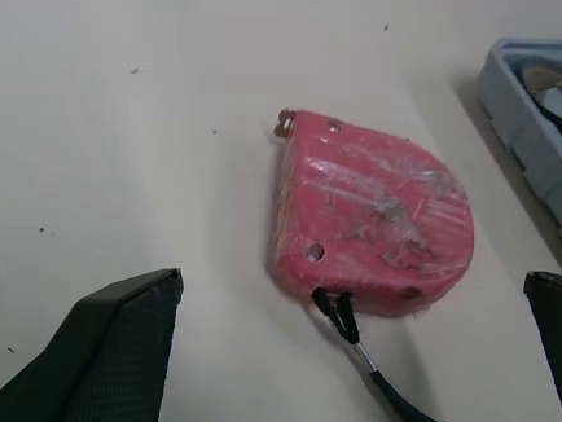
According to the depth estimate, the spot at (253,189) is 0.153 m from the camera.
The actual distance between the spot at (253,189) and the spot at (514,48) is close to 0.122 m.
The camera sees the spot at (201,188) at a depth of 0.149 m.
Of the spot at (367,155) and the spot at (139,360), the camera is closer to the spot at (139,360).
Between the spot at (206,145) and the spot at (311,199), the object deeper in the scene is the spot at (206,145).
